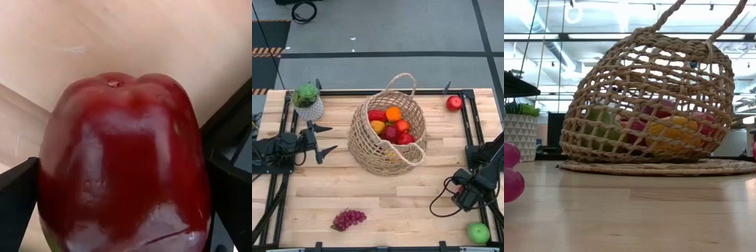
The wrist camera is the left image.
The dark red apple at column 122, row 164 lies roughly 37mm from the fingertips.
